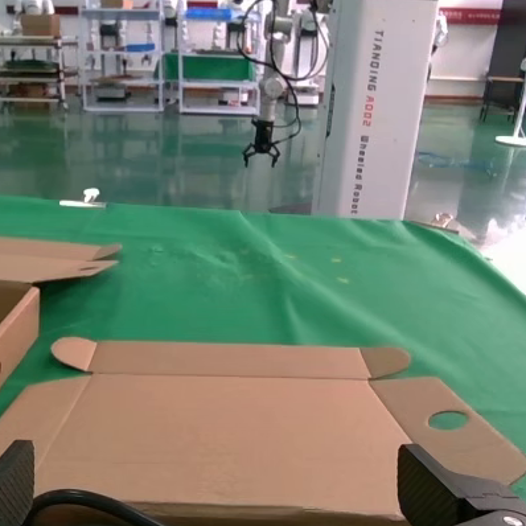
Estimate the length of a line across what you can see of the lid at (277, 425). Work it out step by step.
True size ≈ 34.4 cm
Endpoints: (9, 406), (510, 443)
Apparent size = sqrt((510 - 9)^2 + (443 - 406)^2) = 502 px
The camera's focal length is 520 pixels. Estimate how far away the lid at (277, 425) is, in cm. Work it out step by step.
Distance = focal length * true size / apparent size = 520 * 34.4 / 502 = 35.6 cm
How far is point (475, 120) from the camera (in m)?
5.164
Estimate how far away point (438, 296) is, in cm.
55.5
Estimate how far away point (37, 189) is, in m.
3.137
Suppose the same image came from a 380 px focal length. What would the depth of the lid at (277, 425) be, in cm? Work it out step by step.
Distance = focal length * true size / apparent size = 380 * 34.4 / 502 = 26.0 cm
